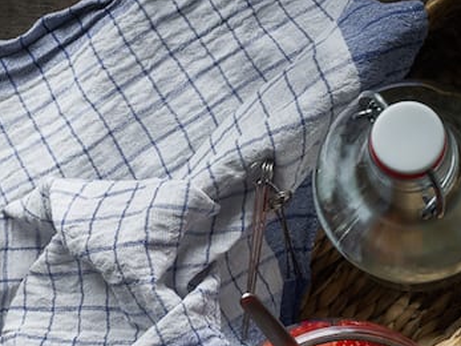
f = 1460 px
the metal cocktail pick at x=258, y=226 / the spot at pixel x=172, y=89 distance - 10.0 centimetres
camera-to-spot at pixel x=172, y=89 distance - 77.6 centimetres
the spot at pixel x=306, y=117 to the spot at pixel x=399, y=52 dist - 5.7 centimetres
